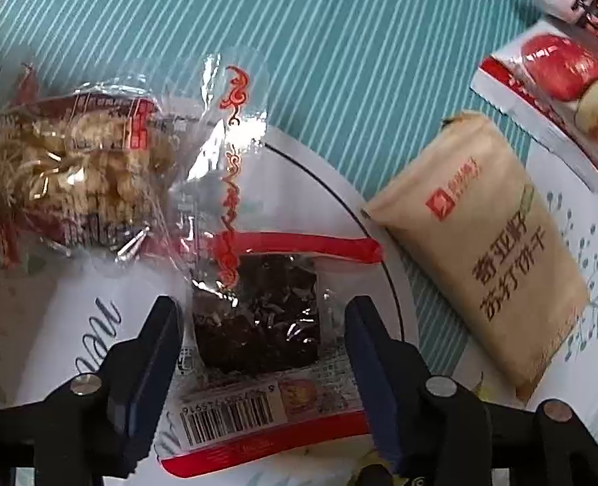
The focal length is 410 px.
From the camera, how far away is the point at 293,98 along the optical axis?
0.13 meters

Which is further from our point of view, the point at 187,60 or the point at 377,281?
the point at 377,281

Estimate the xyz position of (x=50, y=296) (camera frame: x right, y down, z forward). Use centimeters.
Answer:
(-8.2, 2.0, 11.8)

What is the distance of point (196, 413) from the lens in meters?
0.12

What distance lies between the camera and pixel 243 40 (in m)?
0.13

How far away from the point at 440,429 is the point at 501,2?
182 mm

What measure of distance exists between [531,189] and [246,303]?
0.387 ft

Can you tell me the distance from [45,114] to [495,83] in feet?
0.54

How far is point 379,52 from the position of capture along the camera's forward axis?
5.49 inches

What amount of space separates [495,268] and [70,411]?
0.14m

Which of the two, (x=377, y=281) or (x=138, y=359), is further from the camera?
(x=377, y=281)

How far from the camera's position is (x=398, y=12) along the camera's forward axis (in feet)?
0.46

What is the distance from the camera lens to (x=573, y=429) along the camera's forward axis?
65mm

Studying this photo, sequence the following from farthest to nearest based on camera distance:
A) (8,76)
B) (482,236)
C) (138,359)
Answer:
(482,236) > (8,76) > (138,359)

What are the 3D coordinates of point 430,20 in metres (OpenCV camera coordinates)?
(0.056, -0.089, 0.144)

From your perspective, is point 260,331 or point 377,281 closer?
point 260,331

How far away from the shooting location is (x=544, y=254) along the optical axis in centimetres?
15.0

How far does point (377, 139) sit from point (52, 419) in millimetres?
130

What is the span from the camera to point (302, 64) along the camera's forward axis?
13.3cm

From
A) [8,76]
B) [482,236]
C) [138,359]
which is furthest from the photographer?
[482,236]

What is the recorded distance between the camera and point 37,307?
0.385ft

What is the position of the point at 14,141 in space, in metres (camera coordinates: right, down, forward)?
(-0.075, -0.026, 0.087)

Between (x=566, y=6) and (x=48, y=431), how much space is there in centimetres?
20.5
